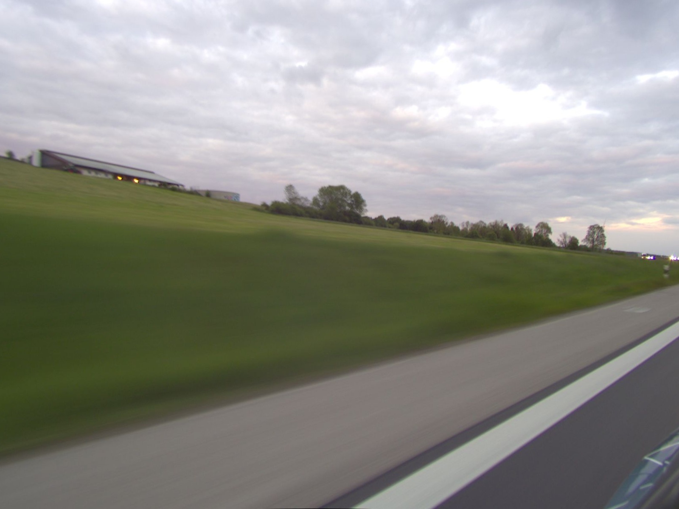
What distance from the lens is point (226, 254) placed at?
1040 cm

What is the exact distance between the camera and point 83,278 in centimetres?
697

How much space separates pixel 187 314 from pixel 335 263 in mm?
5670

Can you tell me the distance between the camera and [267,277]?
32.3ft

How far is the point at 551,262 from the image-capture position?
69.9 ft

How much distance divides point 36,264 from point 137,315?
241 centimetres

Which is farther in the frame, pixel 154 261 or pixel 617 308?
pixel 617 308

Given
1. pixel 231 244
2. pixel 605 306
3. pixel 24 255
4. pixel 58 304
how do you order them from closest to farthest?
pixel 58 304
pixel 24 255
pixel 231 244
pixel 605 306

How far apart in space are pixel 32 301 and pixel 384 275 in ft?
26.3

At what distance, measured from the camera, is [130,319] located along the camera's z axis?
600 cm

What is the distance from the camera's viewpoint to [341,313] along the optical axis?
793 centimetres

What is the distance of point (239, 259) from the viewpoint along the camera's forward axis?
10306 mm

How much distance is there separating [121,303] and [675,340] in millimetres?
9263

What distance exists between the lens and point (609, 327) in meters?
8.65

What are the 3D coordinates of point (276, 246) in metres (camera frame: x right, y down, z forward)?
(-1.79, -0.23, 11.76)

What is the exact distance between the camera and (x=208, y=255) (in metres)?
9.89

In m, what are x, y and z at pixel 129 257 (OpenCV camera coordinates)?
(-4.31, 0.05, 8.44)

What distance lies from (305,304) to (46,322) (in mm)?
4061

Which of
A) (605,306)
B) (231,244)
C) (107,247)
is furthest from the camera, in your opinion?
(605,306)

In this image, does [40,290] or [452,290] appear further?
[452,290]

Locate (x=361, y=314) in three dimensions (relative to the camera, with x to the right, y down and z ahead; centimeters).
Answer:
(43, 114, 831)

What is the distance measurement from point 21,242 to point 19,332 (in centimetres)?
281

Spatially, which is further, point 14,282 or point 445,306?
point 445,306
